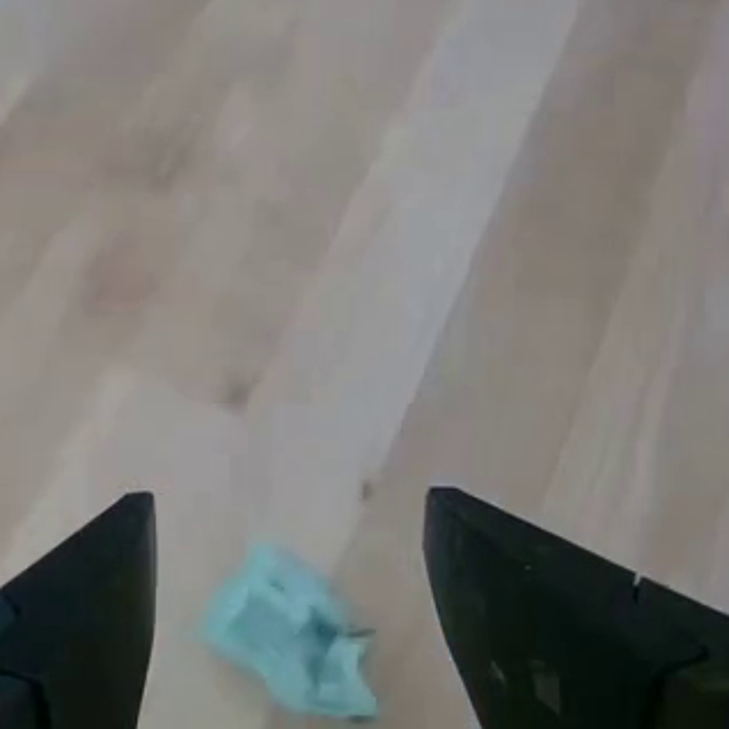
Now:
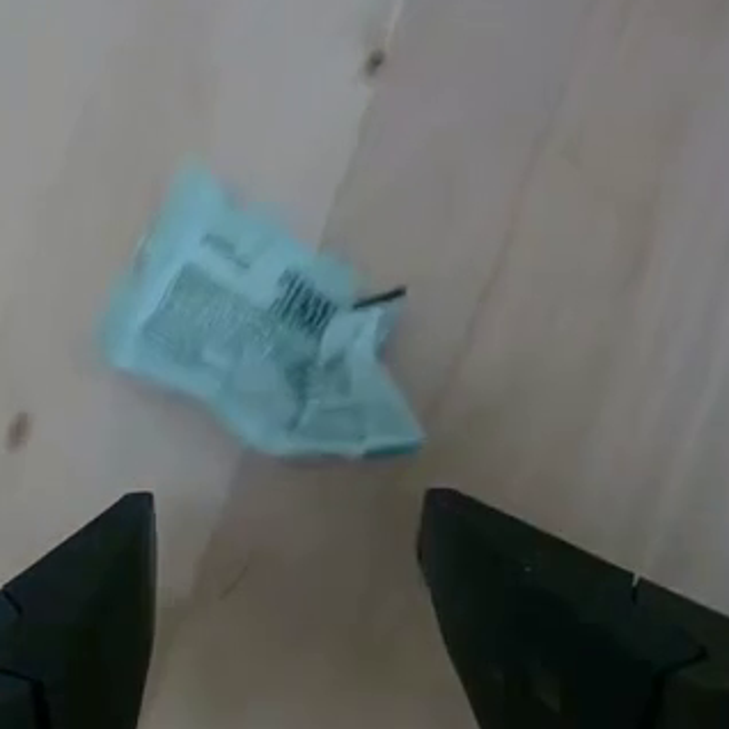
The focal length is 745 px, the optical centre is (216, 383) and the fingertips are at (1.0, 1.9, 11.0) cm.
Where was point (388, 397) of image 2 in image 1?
[361, 689]
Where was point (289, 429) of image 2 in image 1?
[306, 697]
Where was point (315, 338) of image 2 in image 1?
[324, 646]
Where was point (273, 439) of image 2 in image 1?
[296, 702]
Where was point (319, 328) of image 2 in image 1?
[327, 642]
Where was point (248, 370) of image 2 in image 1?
[287, 661]
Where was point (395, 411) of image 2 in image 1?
[364, 697]
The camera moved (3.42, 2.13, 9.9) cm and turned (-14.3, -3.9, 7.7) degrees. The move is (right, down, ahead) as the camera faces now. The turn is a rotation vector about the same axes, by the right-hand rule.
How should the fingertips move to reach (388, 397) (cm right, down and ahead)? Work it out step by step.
Match in image 1: (361, 689)
Lens distortion: too large to triangulate
Estimated depth: about 10.0 cm
Right of the camera = (x - centre x) * depth / focal length = (388 - 216) * 10.0 / 745 = 2.3 cm
Down from the camera = (y - centre y) * depth / focal length = (397 - 383) * 10.0 / 745 = 0.2 cm
Offset = (right, down, depth) - fingertips = (2.3, 0.2, 10.0) - (1.0, 1.9, 11.0) = (1.3, -1.7, -1.0) cm
Between the fingers? no
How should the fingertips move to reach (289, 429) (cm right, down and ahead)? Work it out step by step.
Match in image 1: (306, 697)
Lens distortion: small
With the camera's turn undone = (306, 697) rotated by (14.3, 3.9, -7.7) degrees = (377, 481)
Disparity in x = 377 - 289 = 88 px
Pixels from centre = 377 - 216 = 161 px
Depth = (focal length * move right - pixels from centre * move ahead) / disparity = (745 * 3.42 - 161 * 9.9) / 88 = (2547.9 - 1593.9) / 88 = 954 / 88 = 10.8 cm
Right of the camera = (x - centre x) * depth / focal length = (289 - 216) * 10.8 / 745 = 1.1 cm
Down from the camera = (y - centre y) * depth / focal length = (429 - 383) * 10.8 / 745 = 0.7 cm
Offset = (right, down, depth) - fingertips = (1.1, 0.7, 10.8) - (1.0, 1.9, 11.0) = (0.1, -1.2, -0.2) cm
Between the fingers? maybe
